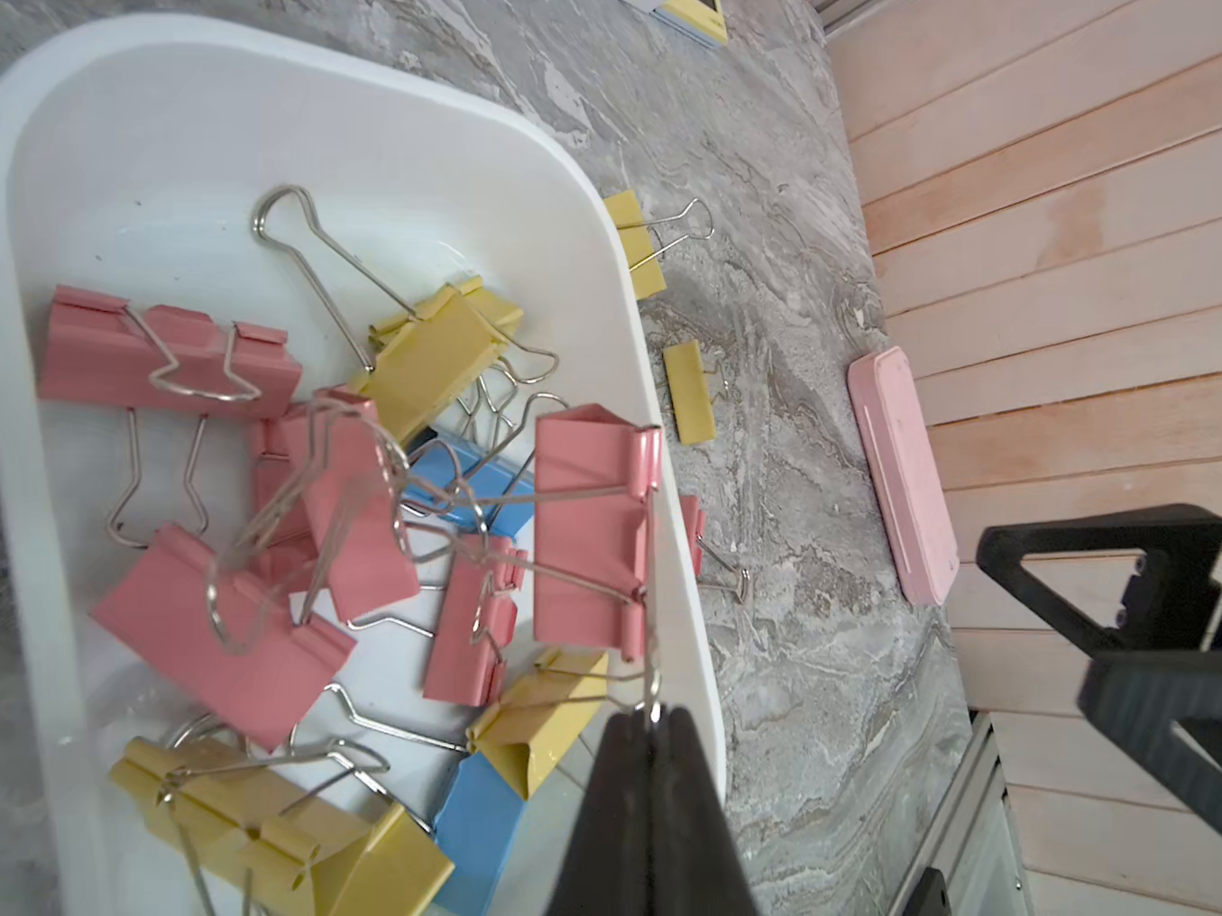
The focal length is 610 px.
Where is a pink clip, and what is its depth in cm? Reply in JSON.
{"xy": [101, 350], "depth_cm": 13.5}
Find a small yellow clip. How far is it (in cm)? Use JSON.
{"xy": [528, 729], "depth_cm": 19.4}
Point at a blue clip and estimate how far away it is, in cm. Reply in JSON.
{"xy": [480, 812], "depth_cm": 19.2}
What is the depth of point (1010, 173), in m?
0.58
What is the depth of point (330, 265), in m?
0.20
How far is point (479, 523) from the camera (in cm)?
20.4
